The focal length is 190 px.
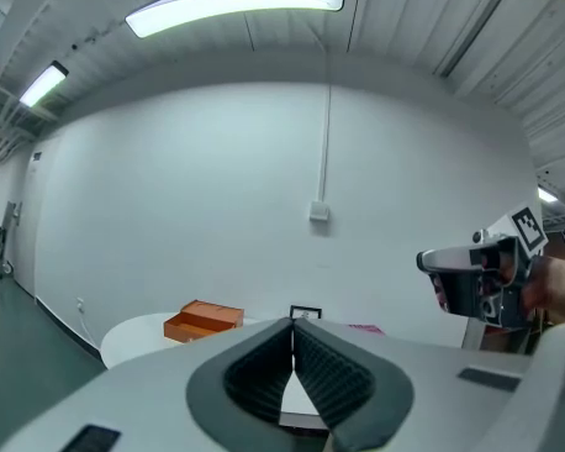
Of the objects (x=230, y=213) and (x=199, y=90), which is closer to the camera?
(x=230, y=213)

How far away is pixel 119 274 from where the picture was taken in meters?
1.018

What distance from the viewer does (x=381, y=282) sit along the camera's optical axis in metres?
0.858

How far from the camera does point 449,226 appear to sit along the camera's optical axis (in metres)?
0.851

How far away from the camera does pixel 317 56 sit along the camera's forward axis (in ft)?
3.510

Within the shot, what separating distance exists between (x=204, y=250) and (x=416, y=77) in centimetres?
187.9

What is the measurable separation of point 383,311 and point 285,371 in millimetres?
970

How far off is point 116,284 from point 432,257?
1.616 meters

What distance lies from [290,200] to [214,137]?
0.629 metres

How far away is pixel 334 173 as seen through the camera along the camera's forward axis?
95.0 centimetres

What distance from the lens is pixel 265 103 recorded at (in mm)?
1050

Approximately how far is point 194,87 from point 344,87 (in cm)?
107.9

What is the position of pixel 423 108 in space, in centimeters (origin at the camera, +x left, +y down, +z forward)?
(-94.3, -79.7, 94.8)

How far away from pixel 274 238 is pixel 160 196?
2.521ft

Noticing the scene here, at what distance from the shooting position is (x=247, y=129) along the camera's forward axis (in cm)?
103.7

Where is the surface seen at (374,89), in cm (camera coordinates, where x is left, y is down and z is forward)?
(-60.0, -90.1, 99.5)

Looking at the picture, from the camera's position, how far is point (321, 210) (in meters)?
0.887

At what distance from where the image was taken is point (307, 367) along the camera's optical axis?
8.9 centimetres

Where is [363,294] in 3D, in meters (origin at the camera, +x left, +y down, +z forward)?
(-0.405, 0.344, 0.859)

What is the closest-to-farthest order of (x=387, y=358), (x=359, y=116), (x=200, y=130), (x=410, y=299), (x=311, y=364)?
(x=387, y=358)
(x=311, y=364)
(x=410, y=299)
(x=359, y=116)
(x=200, y=130)

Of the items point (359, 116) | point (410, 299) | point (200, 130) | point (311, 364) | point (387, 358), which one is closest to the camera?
point (387, 358)

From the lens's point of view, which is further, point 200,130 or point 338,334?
point 200,130

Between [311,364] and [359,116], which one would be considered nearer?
[311,364]
